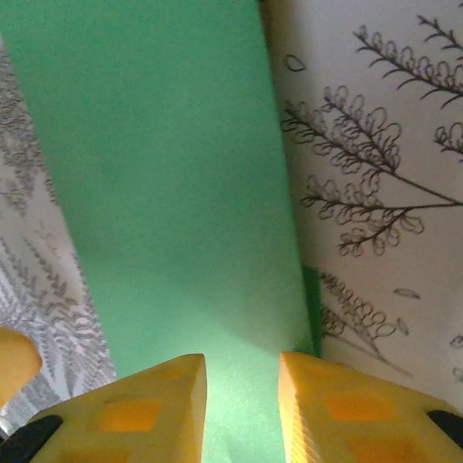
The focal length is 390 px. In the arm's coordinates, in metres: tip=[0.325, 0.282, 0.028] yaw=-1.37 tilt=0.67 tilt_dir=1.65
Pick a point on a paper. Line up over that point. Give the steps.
Paper: pixel (414, 91)
Spot straight below the gripper: (265, 351)
Error right in the image: about 0.027 m
Error up in the image: about 0.064 m
Image right, in the arm's axes = (cos(yaw), sin(yaw)) = (cos(-1.37), sin(-1.37)) = (0.199, -0.980)
Image up, in the arm's axes = (-sin(yaw), cos(yaw)) = (0.980, 0.199)
Move = error right * image right + error up * image up = 0.027 * (0.199, -0.980) + 0.064 * (0.980, 0.199) = (0.068, -0.014) m
Goal = tip + move = (0.325, 0.282) + (0.068, -0.014) = (0.393, 0.268) m
Distance to move = sqrt(0.068^2 + (-0.014)^2) = 0.069 m
Lined up before moving (within 0.02 m)? 0.069 >= 0.02, so no
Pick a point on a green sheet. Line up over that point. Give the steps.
Green sheet: pixel (146, 81)
Spot straight below the gripper: (265, 351)
Error right in the image: about -0.034 m
Error up in the image: about 0.066 m
Image right, in the arm's axes = (cos(yaw), sin(yaw)) = (cos(-1.37), sin(-1.37)) = (0.199, -0.980)
Image up, in the arm's axes = (-sin(yaw), cos(yaw)) = (0.980, 0.199)
Move = error right * image right + error up * image up = -0.034 * (0.199, -0.980) + 0.066 * (0.980, 0.199) = (0.058, 0.046) m
Goal = tip + move = (0.325, 0.282) + (0.058, 0.046) = (0.383, 0.328) m
Distance to move = sqrt(0.058^2 + 0.046^2) = 0.074 m
Lined up before moving (within 0.02 m)? 0.074 >= 0.02, so no
